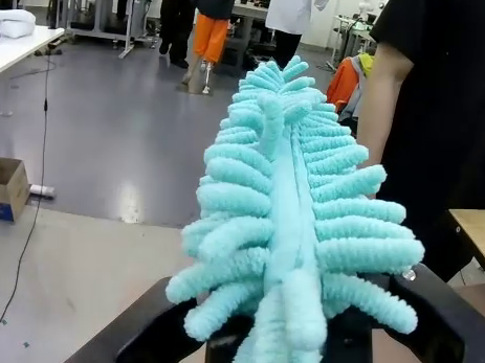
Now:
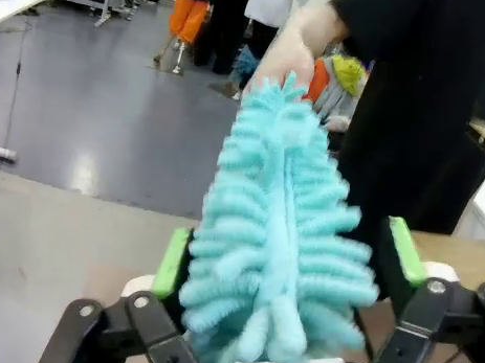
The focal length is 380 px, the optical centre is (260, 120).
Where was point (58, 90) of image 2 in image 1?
[90, 124]
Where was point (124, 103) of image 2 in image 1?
[157, 128]
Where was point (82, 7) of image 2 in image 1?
[104, 41]
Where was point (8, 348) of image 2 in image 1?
out of view
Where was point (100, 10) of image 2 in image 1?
[122, 42]
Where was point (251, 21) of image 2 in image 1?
[274, 33]
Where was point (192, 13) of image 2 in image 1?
[213, 32]
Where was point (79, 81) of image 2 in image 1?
[109, 112]
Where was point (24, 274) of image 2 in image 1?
[72, 306]
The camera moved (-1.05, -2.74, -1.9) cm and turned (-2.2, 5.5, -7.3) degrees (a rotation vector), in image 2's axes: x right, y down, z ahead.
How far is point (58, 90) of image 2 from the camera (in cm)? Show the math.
Same point in image 1: (90, 124)
Lens distortion: too large to triangulate
Depth by eye ≈ 242.7 cm
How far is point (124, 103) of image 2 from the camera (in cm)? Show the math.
Same point in image 1: (157, 128)
Lens distortion: too large to triangulate
Depth by eye ≈ 262.0 cm
